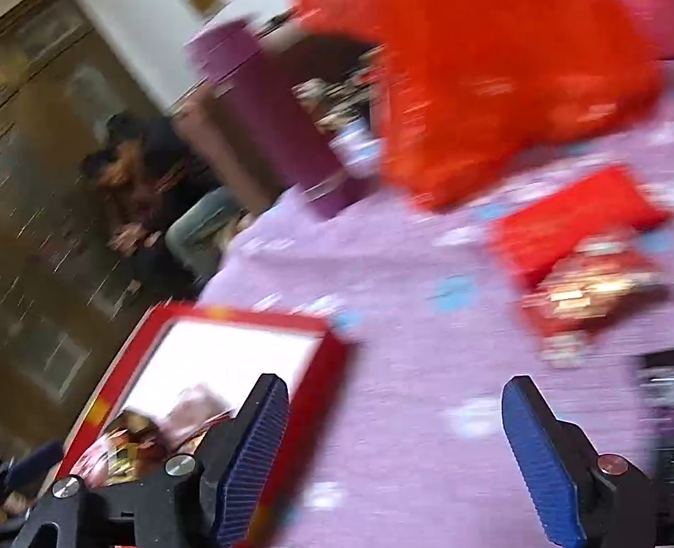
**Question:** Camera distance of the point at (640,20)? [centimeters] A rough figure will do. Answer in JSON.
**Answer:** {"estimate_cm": 26}

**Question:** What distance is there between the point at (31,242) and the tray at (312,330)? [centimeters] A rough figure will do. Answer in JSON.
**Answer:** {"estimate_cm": 307}

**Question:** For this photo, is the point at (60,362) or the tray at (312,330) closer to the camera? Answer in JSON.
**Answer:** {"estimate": "tray at (312,330)"}

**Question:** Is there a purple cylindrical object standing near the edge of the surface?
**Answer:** Yes, a purple cylinder stands near the far edge.

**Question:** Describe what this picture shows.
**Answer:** A blurry, tilted view past two blue-padded gripper fingers shows a light purple cloth holding a red-edged box with wrapped items, a shiny red-and-gold wrapped item, a red bag and a purple cylinder, with people sitting in the background.

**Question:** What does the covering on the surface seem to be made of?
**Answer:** Soft cloth or fabric.

